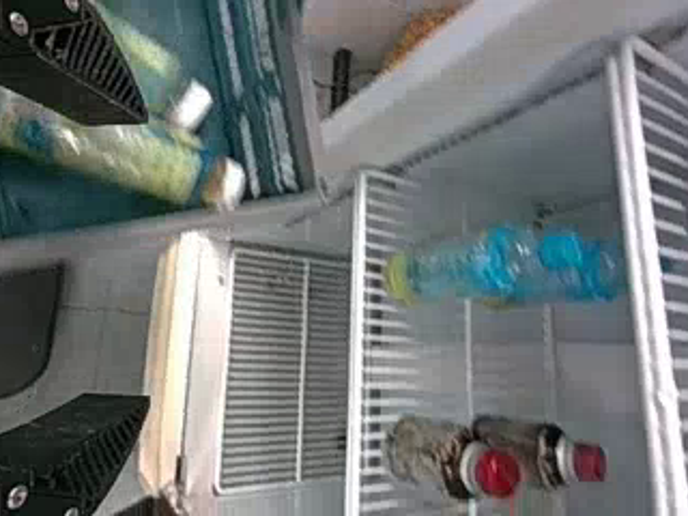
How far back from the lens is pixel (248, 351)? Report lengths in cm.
91.5 cm.
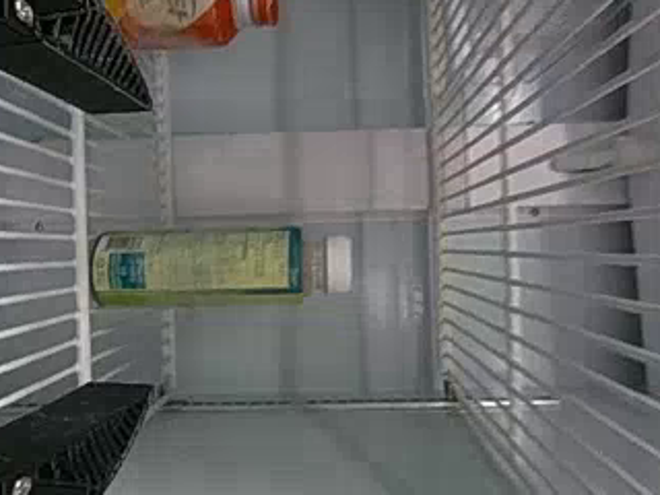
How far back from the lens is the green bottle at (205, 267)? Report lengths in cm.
29.5 cm.
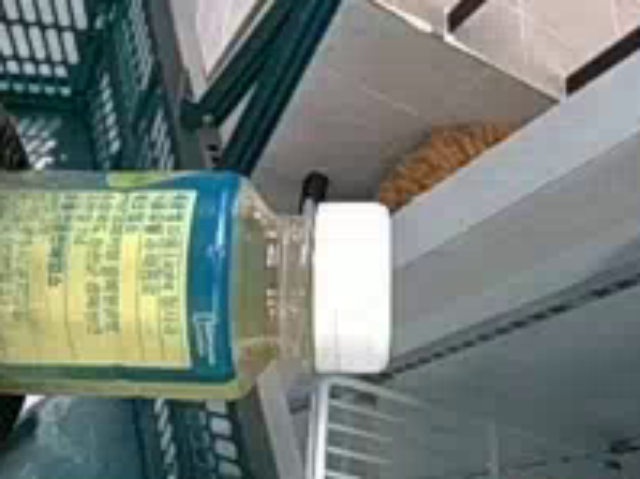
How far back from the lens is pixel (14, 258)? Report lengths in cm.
15.0 cm.
